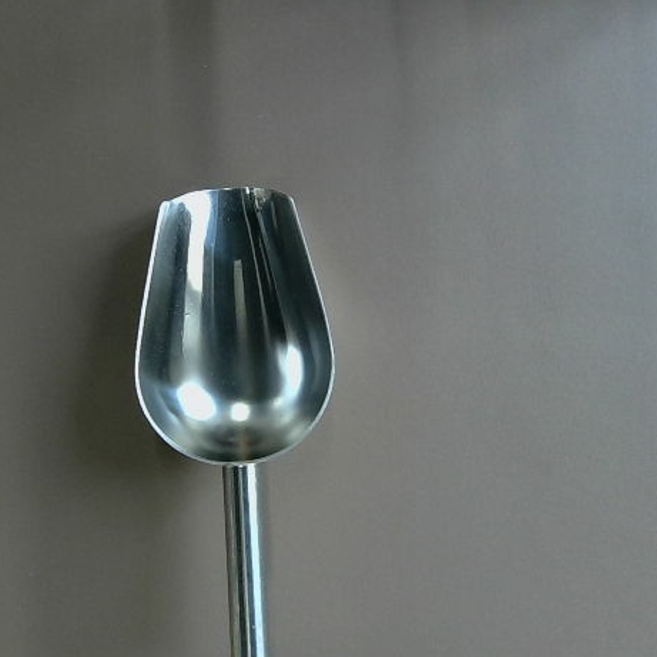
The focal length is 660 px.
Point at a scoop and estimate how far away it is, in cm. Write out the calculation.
Location: (233, 342)
Endpoints: (154, 428), (311, 428)
Size in the image = 311 - 154 = 157 px
Real size ≈ 7.5 cm
Distance = focal length * real size / size in the image = 660 * 7.5 / 157 = 31.5 cm
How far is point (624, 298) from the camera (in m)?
0.35
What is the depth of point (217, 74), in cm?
35.8
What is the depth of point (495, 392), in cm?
35.1
